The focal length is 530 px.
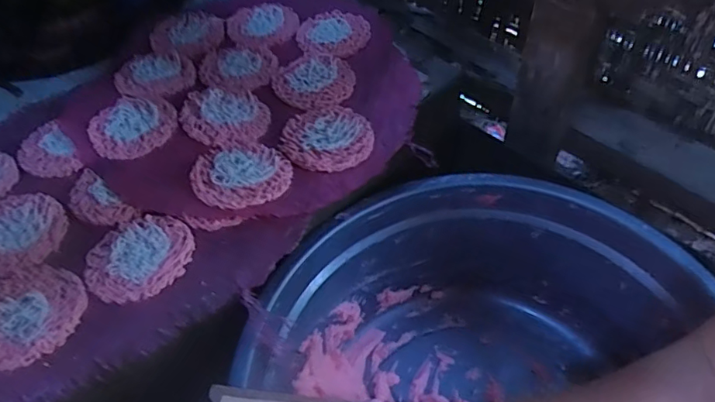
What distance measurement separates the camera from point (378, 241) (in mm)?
547

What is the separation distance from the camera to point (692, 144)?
1.916ft

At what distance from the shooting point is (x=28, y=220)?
42.4cm

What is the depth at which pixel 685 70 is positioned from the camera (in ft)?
1.896

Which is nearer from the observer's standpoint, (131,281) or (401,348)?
(131,281)

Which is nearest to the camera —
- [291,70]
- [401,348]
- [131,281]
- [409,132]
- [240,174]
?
[131,281]

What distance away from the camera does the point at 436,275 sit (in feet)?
2.039

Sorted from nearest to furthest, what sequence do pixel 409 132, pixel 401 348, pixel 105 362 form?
pixel 105 362, pixel 409 132, pixel 401 348

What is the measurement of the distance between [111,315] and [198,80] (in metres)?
0.258

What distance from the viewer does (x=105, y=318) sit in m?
0.375

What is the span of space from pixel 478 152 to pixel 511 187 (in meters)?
0.087

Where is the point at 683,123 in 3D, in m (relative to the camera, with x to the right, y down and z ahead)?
(0.373, -0.089, 0.603)

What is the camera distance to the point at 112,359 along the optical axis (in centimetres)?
35.1

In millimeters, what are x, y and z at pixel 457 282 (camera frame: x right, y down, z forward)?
(118, 96, 626)

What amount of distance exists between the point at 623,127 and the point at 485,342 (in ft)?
0.949

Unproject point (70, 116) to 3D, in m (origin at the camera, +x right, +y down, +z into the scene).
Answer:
(-0.272, -0.080, 0.507)

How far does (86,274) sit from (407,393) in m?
0.347

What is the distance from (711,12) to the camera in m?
0.529

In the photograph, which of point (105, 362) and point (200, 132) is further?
point (200, 132)

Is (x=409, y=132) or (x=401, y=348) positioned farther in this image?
(x=401, y=348)

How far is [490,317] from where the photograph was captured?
0.618m

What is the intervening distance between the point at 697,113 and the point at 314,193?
45.2cm
